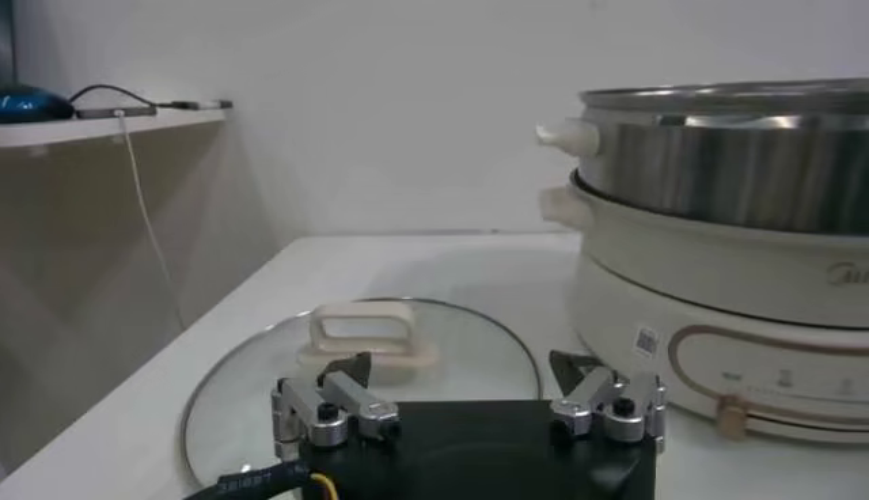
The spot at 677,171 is 0.178 m above the table.
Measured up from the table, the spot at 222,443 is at 0.000 m.
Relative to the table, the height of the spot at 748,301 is 0.104 m.
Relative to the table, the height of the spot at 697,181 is 0.174 m.
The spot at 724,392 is 0.039 m above the table.
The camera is 0.237 m above the table.
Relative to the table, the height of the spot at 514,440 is 0.142 m.
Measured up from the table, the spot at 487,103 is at 0.199 m.
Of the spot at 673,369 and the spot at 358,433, the spot at 358,433 is higher.
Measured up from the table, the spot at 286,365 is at 0.000 m.
